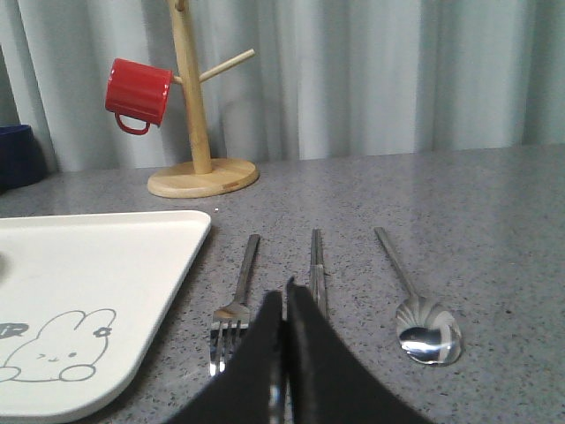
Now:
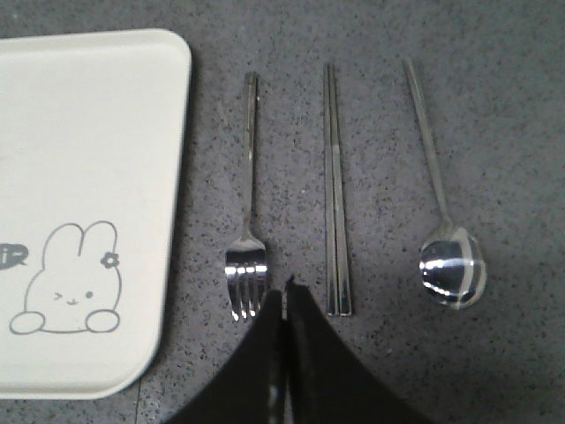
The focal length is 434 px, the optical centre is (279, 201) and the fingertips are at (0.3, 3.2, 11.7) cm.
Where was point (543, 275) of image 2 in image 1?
[518, 342]
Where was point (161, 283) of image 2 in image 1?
[143, 343]
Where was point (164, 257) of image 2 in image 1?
[152, 327]
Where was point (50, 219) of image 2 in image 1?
[59, 308]
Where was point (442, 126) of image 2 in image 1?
[409, 259]
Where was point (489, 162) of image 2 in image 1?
[452, 276]
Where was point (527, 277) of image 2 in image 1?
[503, 344]
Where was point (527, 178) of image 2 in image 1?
[487, 285]
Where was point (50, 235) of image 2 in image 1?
[54, 317]
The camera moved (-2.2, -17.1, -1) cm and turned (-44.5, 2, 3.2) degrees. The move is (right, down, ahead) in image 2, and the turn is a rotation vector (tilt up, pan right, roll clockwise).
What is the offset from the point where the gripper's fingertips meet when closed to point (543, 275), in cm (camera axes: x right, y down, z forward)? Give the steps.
Match in image 1: (518, 342)
Lens distortion: small
With the camera's turn undone = (518, 342) rotated by (44.5, -2, -3.2) degrees = (513, -30)
Shift in y = -30 - 275 = -305 px
Pixels from centre = -30 - 201 = -231 px
Depth = (focal length * move down - pixels from centre * move ahead) / shift = (434 * (-17.1) - (-231) * (-1)) / (-305) = (-7421.4 - 231) / (-305) = -7652.4 / (-305) = 25.1 cm
Right of the camera ≈ 15.1 cm
Down from the camera ≈ 4.2 cm
Offset = (right, down, depth) - fingertips = (15.1, 4.2, 25.1) - (0.3, 3.2, 11.7) = (14.8, 1.0, 13.4) cm
Would the fingertips close on that exact spot? no
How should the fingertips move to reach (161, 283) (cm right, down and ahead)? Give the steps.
Match in image 1: (143, 343)
Lens distortion: small
With the camera's turn undone = (143, 343) rotated by (44.5, -2, -3.2) degrees = (116, -6)
Shift in y = -6 - 283 = -289 px
Pixels from centre = -6 - 201 = -207 px
Depth = (focal length * move down - pixels from centre * move ahead) / shift = (434 * (-17.1) - (-207) * (-1)) / (-289) = (-7421.4 - 207) / (-289) = -7628.4 / (-289) = 26.4 cm
Right of the camera = (x - centre x) * depth / focal length = (161 - 279) * 26.4 / 434 = -7.2 cm
Down from the camera = (y - centre y) * depth / focal length = (283 - 201) * 26.4 / 434 = 5.0 cm
Offset = (right, down, depth) - fingertips = (-7.2, 5.0, 26.4) - (0.3, 3.2, 11.7) = (-7.5, 1.8, 14.7) cm
Would the fingertips close on that exact spot? no
